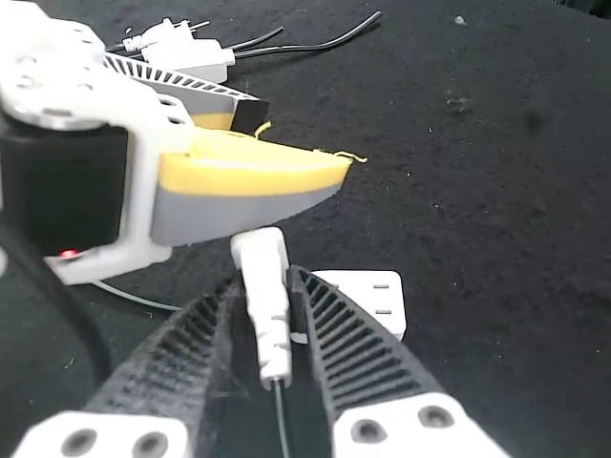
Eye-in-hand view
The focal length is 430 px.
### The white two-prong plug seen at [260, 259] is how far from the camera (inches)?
4.9 inches

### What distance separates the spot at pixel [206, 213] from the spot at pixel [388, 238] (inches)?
5.5 inches

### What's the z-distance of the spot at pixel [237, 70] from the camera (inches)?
12.1 inches

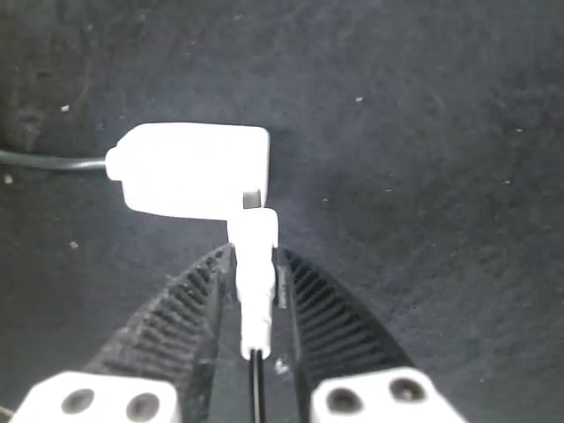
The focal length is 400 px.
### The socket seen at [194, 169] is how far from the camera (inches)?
5.4 inches

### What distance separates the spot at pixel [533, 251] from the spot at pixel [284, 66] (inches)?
4.9 inches

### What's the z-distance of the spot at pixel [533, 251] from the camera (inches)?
6.4 inches

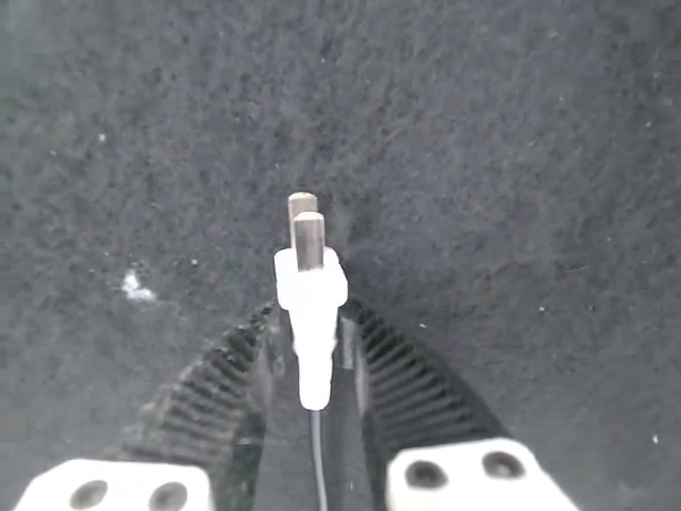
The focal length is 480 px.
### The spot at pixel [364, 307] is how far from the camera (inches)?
4.8 inches

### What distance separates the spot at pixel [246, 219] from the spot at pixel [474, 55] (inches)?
2.4 inches

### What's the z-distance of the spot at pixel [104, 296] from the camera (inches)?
4.7 inches

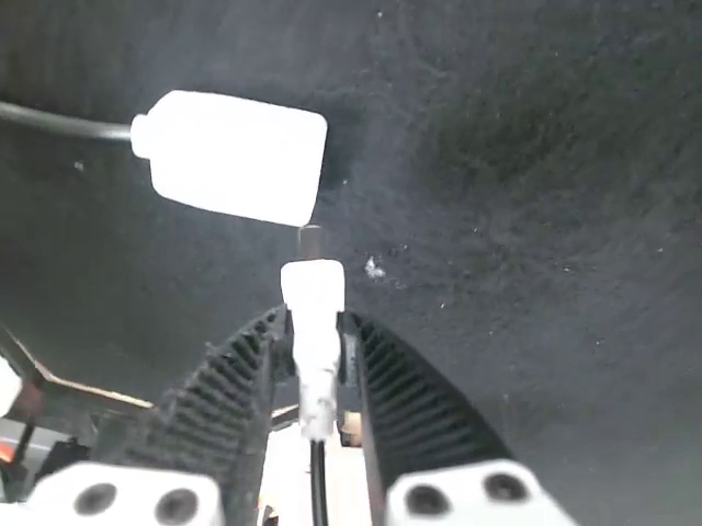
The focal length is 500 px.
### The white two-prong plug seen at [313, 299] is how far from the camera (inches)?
5.1 inches

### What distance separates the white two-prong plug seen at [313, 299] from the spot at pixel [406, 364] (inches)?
1.3 inches

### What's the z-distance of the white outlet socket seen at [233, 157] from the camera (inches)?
5.5 inches

